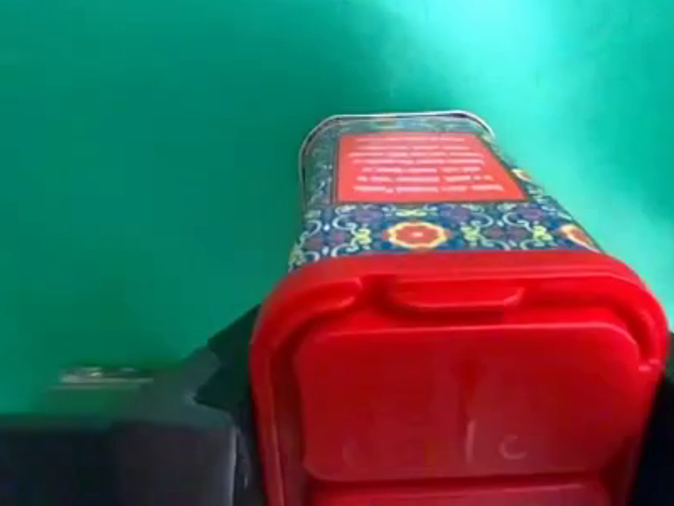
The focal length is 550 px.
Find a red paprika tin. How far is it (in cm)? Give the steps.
Pixel: (460, 348)
Edges: (262, 308), (659, 308)
Span in pixels = 659 - 262 = 397 px
Physical span ≈ 4.7 cm
Distance = focal length × physical span / span in pixels = 550 × 4.7 / 397 = 6.5 cm
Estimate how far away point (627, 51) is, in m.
0.144
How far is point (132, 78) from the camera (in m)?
0.138
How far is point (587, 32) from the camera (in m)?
0.142
